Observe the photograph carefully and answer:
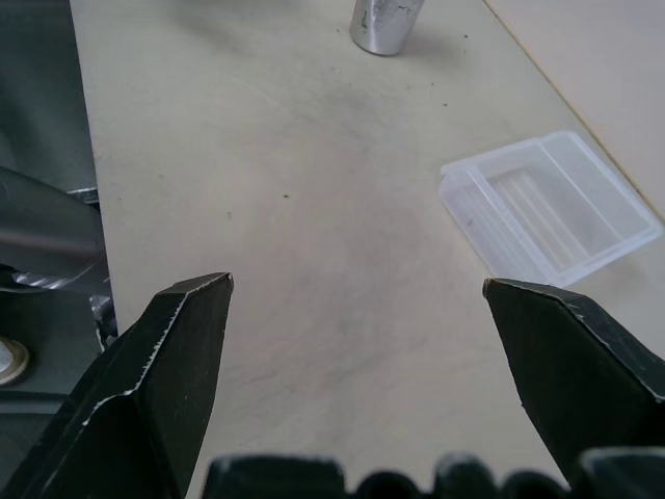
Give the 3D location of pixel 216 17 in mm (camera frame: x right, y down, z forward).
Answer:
(-94, -196, 345)

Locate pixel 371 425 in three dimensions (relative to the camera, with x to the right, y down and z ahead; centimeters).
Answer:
(2.3, 9.1, 20.9)

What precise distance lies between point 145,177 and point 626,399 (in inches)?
10.32

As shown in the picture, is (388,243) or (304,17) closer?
(388,243)

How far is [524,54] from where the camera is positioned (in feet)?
1.361

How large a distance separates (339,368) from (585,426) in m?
0.160

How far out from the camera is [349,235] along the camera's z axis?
0.871 ft

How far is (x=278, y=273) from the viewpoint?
0.795 ft

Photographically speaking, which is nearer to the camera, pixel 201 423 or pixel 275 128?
pixel 201 423

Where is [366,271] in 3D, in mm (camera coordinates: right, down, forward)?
(24, 14, 255)

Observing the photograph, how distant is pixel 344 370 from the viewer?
0.222 meters

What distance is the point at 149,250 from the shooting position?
9.24 inches

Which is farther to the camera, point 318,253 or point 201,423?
point 318,253

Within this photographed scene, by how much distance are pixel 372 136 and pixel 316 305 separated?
146 millimetres

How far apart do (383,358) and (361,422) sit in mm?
37

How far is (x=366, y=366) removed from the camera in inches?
8.85

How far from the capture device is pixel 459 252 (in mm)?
277

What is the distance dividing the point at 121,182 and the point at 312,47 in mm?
200

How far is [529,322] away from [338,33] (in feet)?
1.155

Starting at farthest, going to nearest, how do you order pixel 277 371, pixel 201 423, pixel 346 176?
1. pixel 346 176
2. pixel 277 371
3. pixel 201 423

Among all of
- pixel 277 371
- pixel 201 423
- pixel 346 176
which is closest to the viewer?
pixel 201 423

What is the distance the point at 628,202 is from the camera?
10.52 inches

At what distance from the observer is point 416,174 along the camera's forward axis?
30.4cm
